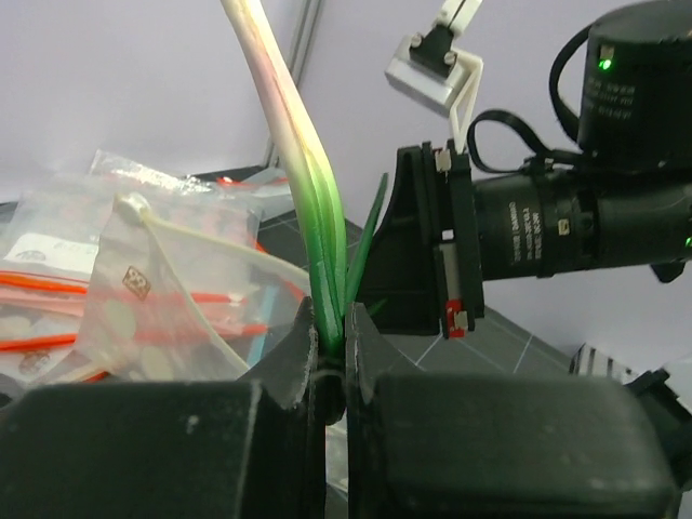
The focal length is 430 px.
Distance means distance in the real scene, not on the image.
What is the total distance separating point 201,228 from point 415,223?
45.2 centimetres

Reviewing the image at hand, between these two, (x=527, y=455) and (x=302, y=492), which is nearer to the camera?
(x=527, y=455)

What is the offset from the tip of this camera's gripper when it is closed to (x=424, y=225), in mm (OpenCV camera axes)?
(43, -37, 67)

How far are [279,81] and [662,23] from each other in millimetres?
140

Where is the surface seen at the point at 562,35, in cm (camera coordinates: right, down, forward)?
(30.7, -32.3, 59.7)

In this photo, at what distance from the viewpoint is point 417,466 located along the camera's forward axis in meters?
0.031

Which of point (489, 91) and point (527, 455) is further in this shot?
point (489, 91)

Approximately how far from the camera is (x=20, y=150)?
21.37 inches

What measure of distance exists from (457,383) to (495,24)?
74.8 centimetres

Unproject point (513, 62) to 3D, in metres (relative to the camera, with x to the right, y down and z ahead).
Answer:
(0.254, -0.306, 0.645)

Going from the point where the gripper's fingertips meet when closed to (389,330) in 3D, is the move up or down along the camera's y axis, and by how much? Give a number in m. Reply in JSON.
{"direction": "down", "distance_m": 0.020}

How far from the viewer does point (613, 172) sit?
0.193 metres

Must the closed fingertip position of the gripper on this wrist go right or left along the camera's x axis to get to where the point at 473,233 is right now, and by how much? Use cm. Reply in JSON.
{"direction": "right", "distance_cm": 6.4}

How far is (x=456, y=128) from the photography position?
0.702ft

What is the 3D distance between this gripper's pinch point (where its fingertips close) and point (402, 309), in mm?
91

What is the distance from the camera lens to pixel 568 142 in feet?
2.078

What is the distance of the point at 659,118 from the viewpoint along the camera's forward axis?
16.4cm

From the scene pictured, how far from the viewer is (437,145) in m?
0.745

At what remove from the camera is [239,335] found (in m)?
0.463

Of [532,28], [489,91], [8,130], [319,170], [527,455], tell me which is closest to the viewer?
[527,455]

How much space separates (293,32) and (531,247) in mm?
776

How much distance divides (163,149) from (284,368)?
0.733 metres

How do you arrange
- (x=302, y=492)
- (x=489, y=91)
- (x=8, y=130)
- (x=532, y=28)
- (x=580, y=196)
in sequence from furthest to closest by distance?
(x=489, y=91)
(x=532, y=28)
(x=8, y=130)
(x=580, y=196)
(x=302, y=492)

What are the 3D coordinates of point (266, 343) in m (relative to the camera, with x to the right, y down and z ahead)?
(-0.090, 0.091, 0.476)

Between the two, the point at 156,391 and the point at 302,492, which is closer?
the point at 156,391

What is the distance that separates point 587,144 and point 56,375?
1.380 ft

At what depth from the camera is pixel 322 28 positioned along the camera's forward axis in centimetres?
80.4
